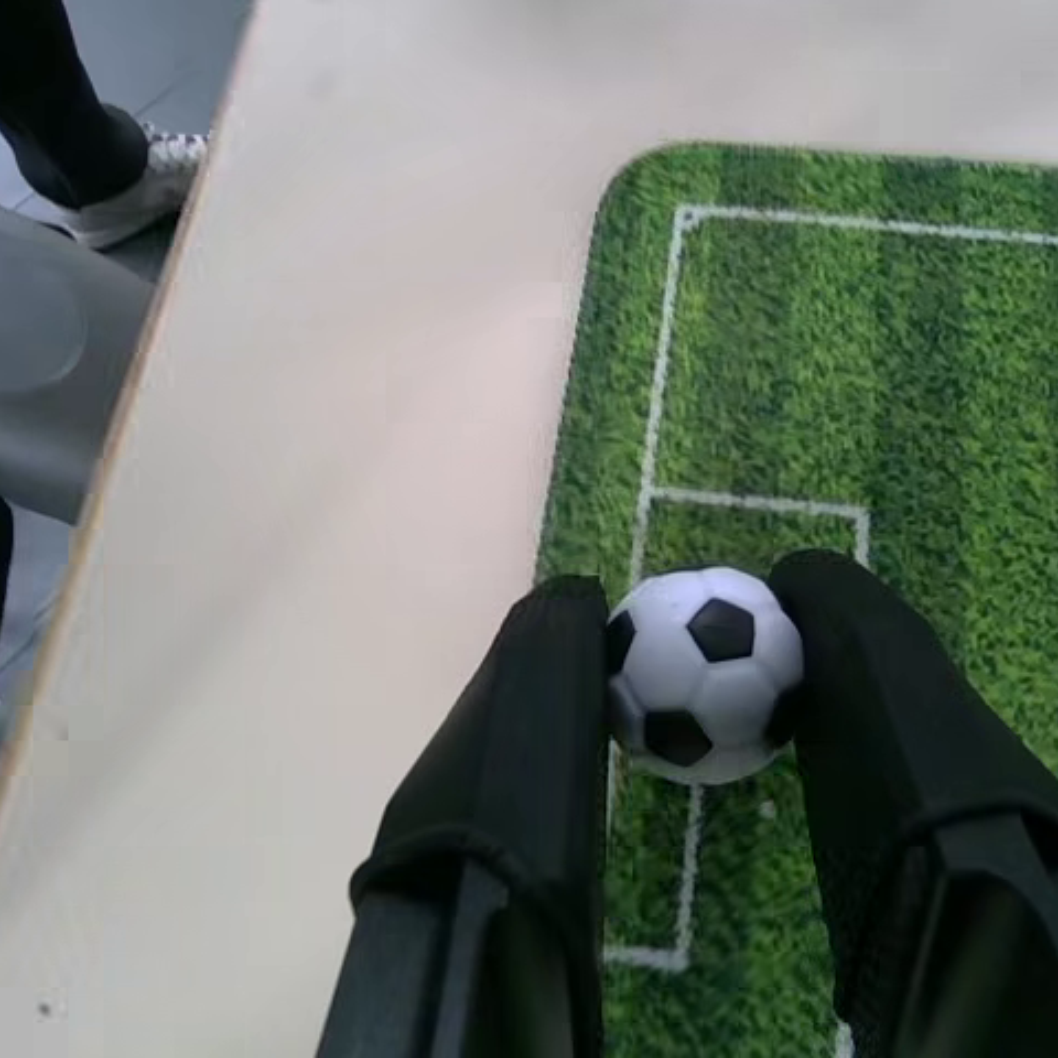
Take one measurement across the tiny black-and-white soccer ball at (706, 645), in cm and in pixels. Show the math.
Actual size ≈ 2.2 cm
Endpoints: (706, 569), (706, 783)
Apparent size = 783 - 569 = 214 px
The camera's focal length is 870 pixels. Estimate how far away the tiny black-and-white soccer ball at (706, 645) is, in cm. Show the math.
Depth = focal length * actual size / apparent size = 870 * 2.2 / 214 = 8.9 cm
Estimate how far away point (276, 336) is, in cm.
14.4
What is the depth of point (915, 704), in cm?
6.8
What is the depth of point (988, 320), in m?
0.138
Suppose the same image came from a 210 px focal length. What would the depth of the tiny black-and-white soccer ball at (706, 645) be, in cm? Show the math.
Depth = focal length * actual size / apparent size = 210 * 2.2 / 214 = 2.2 cm
